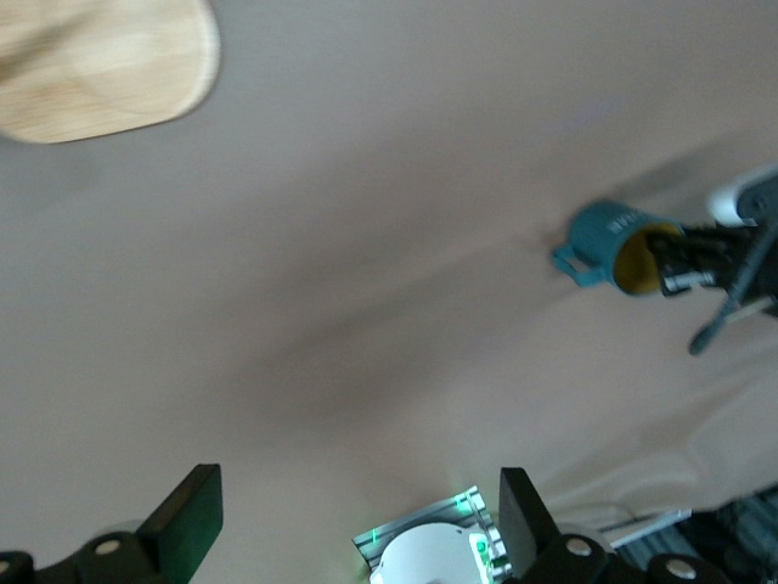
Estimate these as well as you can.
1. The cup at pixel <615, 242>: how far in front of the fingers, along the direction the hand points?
Approximately 0.29 m.
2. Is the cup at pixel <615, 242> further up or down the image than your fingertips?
The cup at pixel <615, 242> is further up in the image.
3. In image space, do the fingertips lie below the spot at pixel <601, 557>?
No.
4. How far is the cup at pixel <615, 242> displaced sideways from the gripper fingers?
Probably 0.22 m to the right.
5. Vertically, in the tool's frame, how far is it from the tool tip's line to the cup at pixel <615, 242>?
Estimate: 0.09 m up.
